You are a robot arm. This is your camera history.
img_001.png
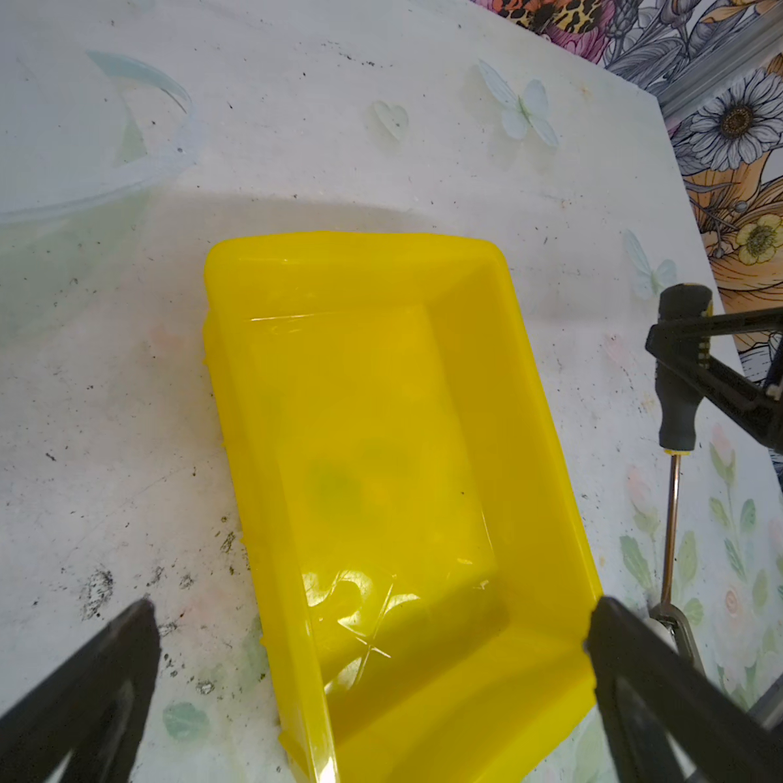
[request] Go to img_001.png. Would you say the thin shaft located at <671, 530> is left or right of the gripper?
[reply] right
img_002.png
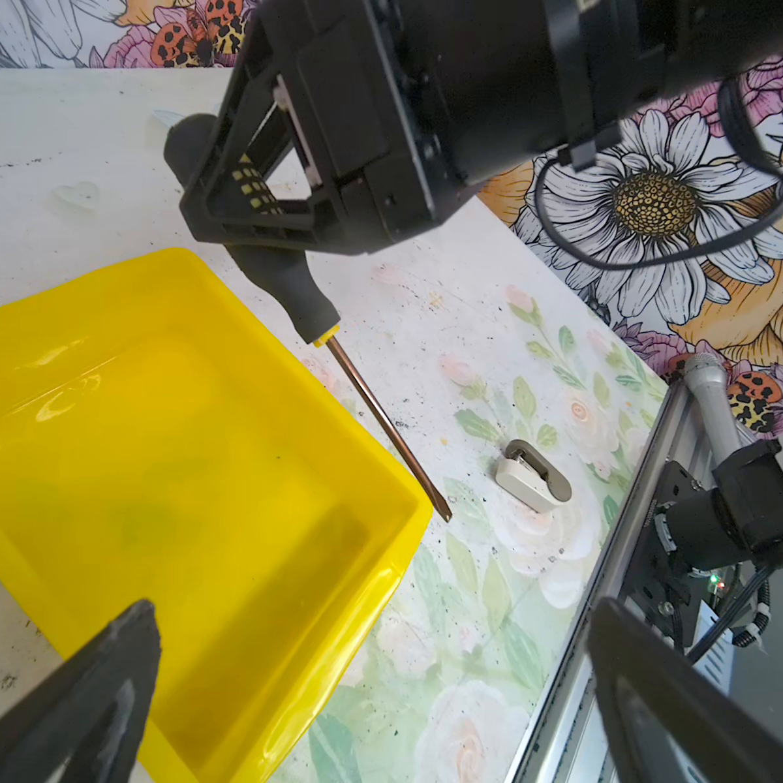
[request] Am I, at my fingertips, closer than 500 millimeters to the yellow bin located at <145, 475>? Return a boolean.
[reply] true
